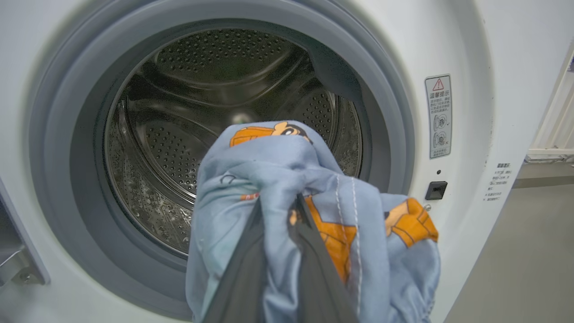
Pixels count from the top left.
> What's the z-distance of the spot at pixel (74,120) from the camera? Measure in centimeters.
14.5 cm.
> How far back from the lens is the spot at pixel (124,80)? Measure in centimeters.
20.6 cm.
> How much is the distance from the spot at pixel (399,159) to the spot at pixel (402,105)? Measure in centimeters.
5.2 cm.
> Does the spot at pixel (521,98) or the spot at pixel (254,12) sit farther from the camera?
The spot at pixel (521,98).
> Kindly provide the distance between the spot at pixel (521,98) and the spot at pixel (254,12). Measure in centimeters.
25.1 cm.
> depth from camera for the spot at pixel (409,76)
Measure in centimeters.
18.6 cm.
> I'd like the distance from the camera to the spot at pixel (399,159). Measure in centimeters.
21.3 cm.
